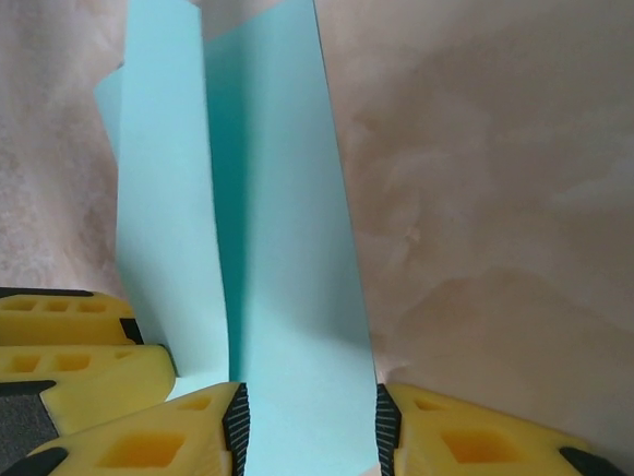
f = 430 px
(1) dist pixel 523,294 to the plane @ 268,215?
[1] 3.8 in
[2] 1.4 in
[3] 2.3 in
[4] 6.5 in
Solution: 3
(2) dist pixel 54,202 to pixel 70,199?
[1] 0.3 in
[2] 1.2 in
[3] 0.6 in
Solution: 2
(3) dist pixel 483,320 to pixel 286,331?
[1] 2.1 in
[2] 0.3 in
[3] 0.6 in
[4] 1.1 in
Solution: 1
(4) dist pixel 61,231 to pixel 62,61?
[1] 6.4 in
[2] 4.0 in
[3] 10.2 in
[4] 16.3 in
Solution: 2
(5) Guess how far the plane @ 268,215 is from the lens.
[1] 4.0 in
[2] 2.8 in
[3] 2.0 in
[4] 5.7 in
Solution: 1
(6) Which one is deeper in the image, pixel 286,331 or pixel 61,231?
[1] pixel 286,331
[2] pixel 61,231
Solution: 2
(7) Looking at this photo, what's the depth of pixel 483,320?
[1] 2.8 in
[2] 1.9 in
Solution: 1
